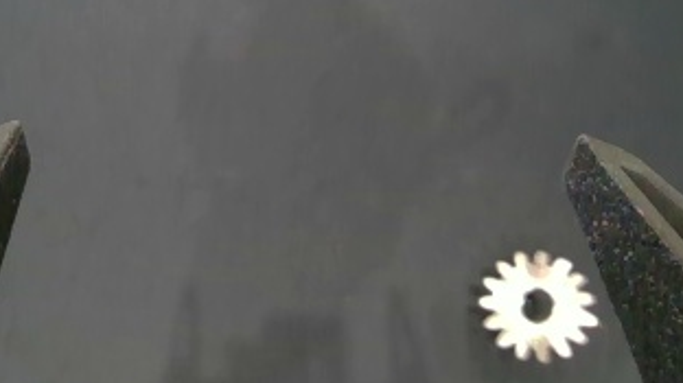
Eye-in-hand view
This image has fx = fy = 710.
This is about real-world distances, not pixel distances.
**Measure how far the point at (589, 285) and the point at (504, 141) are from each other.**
3.4 in

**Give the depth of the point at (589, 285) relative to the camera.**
15.1 in

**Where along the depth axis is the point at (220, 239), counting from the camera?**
14.9 in

